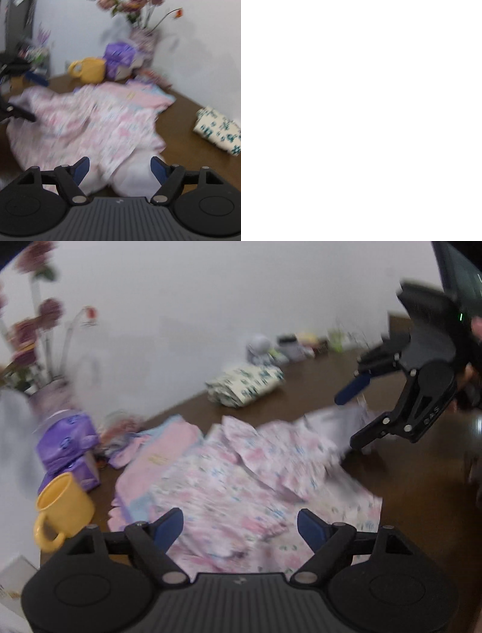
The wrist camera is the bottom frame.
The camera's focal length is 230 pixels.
### Quick one: how much further out is the floral garment near (241, 479) than the surface at (187, 546)?
A) 8.8 centimetres
B) 5.3 centimetres
C) 14.7 centimetres
D) 3.2 centimetres
A

### How far from the camera would you say the surface at (186, 387) is?
A) 149.0 centimetres
B) 68.8 centimetres
B

### For this photo, is the surface at (176, 459) or the surface at (221, 530) closer to the camera?
A) the surface at (221, 530)
B) the surface at (176, 459)
A

### How much distance separates the camera from the surface at (58, 371)?
A) 23.9 centimetres
B) 136.0 centimetres
C) 76.2 centimetres
D) 42.7 centimetres
D

